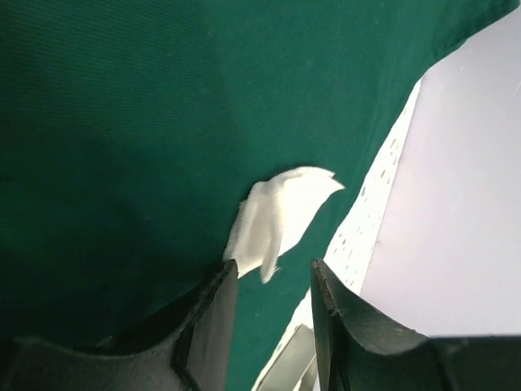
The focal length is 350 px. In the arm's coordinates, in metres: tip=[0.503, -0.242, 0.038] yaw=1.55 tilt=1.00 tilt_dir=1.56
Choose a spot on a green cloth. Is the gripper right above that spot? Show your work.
Green cloth: at (150, 104)
Where the gripper would land: (244, 249)
Gap right in the picture ≈ -0.021 m
Gap up in the picture ≈ 0.081 m
Picture right, in the arm's axes = (cos(yaw), sin(yaw)) = (cos(1.55), sin(1.55)) = (0.021, 1.000)
Picture up, in the arm's axes = (-sin(yaw), cos(yaw)) = (-1.000, 0.021)
Move = gap right · picture right + gap up · picture up = -0.021 · (0.021, 1.000) + 0.081 · (-1.000, 0.021) = (-0.081, -0.019) m
New position = tip + move = (0.503, -0.242) + (-0.081, -0.019) = (0.422, -0.261) m
Length of the move = √((-0.081)² + (-0.019)²) = 0.083 m
Lined up (within 0.02 m)? 0.083 ≥ 0.02, so no
